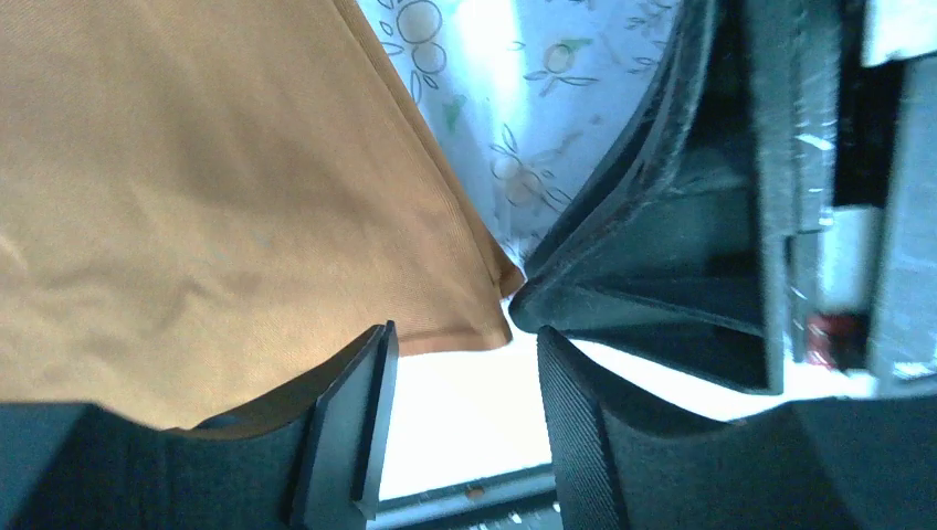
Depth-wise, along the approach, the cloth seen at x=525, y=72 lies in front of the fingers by 0.059 m.
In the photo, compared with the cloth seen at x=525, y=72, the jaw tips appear lower.
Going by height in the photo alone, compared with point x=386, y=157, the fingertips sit lower.
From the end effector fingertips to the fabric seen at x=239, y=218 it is 0.084 m.
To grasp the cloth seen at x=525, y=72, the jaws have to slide right.
